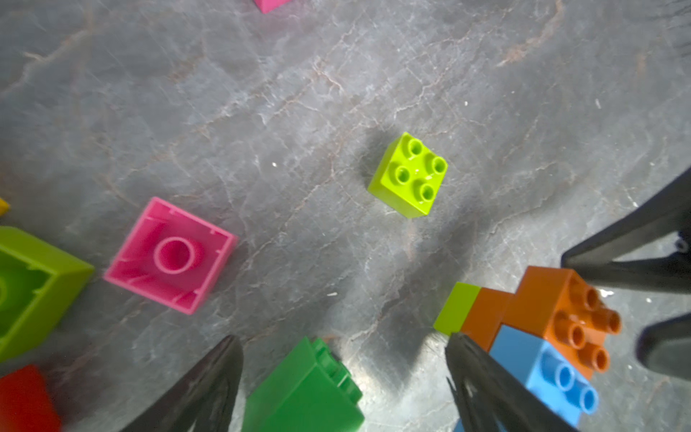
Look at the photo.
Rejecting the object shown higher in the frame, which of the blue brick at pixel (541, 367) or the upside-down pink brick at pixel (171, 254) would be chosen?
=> the blue brick
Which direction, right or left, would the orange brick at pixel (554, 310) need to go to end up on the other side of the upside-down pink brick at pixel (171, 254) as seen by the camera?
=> left
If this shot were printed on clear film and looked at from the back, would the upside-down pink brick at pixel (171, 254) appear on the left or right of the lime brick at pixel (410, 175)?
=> right
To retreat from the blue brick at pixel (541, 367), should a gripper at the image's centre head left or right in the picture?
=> left
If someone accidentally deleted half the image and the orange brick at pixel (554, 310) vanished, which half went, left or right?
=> right
